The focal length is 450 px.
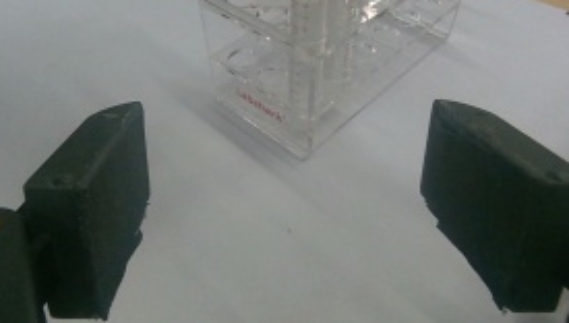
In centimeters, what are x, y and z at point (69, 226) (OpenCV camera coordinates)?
(-3.4, 1.0, 6.9)

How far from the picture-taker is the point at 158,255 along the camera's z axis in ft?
0.711

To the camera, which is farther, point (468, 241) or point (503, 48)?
point (503, 48)

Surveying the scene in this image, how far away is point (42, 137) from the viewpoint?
0.266 metres

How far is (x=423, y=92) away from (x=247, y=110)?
0.373 feet

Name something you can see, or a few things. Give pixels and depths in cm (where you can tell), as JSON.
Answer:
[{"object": "orange-capped tubes", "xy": [309, 13], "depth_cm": 19.8}, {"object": "clear plastic tube rack", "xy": [303, 108]}]

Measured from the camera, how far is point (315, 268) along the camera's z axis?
214mm

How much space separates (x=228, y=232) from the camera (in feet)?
0.738

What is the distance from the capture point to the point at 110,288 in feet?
0.258

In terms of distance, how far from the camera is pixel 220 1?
0.231m

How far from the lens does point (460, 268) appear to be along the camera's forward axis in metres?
0.214

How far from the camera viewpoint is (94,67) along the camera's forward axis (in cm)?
30.9

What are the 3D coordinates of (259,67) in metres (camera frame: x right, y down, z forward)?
(-0.013, -0.050, 0.234)

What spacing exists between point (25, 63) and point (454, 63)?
30.4 cm

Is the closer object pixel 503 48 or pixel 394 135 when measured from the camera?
pixel 394 135

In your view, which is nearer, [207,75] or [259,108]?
[259,108]

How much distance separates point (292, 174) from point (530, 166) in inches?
6.96

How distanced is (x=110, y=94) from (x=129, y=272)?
0.133m
